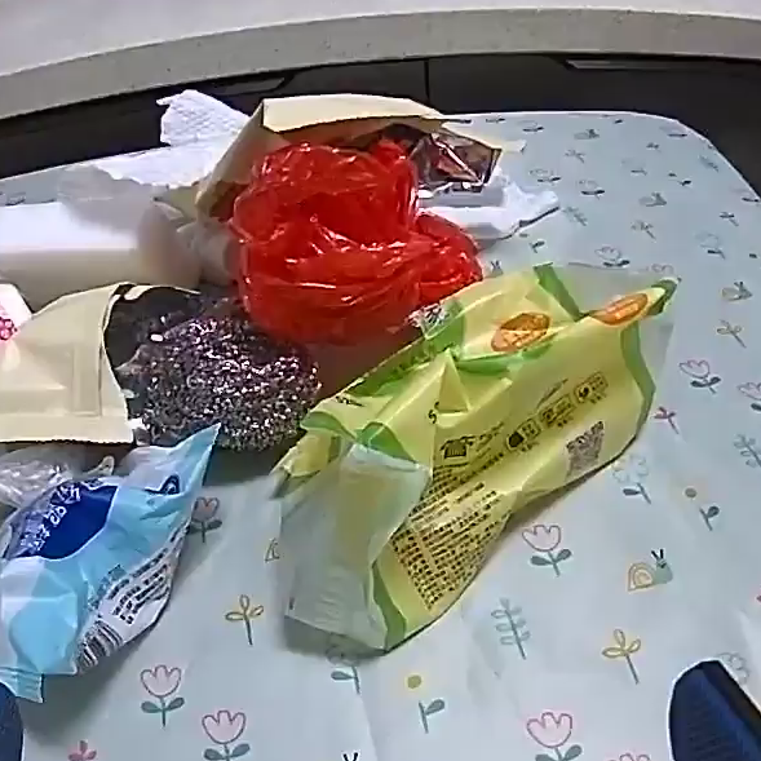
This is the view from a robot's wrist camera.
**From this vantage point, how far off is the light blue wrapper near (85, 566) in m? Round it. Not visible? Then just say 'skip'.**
0.27 m

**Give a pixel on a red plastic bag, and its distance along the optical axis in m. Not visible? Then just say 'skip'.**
(337, 243), 0.30 m

